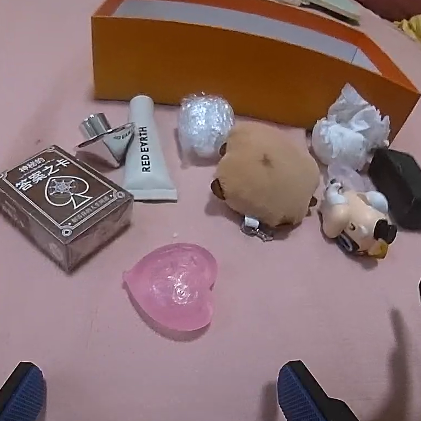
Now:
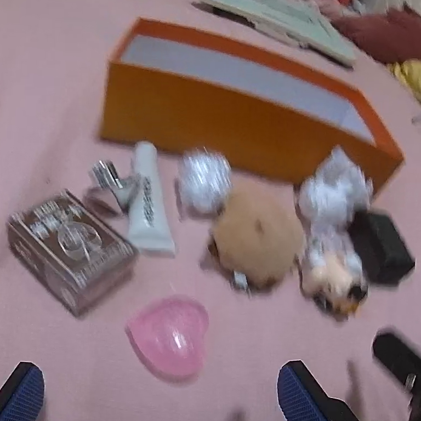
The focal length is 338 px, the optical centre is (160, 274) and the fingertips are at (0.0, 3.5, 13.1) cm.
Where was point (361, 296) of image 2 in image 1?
[389, 237]
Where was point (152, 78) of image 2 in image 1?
[140, 27]
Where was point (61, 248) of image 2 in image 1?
[46, 201]
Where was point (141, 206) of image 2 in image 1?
[138, 155]
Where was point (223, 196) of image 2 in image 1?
[225, 135]
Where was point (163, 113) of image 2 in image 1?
[156, 63]
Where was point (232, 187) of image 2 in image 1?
[234, 126]
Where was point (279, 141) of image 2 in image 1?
[282, 81]
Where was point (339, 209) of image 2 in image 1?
[356, 146]
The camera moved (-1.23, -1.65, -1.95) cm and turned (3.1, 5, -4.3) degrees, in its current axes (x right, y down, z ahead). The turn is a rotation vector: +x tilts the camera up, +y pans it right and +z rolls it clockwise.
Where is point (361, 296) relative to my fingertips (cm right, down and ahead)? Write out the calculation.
Same point in image 1: (389, 237)
Lens distortion: too large to triangulate
Depth by eye: about 18.0 cm
Right of the camera: about 12.3 cm
Down from the camera: about 1.3 cm
Offset = (right, down, depth) - fingertips = (12.3, 1.3, 18.0) - (0.0, 3.5, 13.1) = (12.3, -2.2, 4.9) cm
Between the fingers? no
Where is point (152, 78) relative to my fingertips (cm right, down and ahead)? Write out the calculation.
Same point in image 1: (140, 27)
Lens distortion: too large to triangulate
Depth by eye: about 19.7 cm
Right of the camera: about -0.6 cm
Down from the camera: about -13.0 cm
Offset = (right, down, depth) - fingertips = (-0.6, -13.0, 19.7) - (0.0, 3.5, 13.1) = (-0.6, -16.5, 6.6) cm
Between the fingers? no
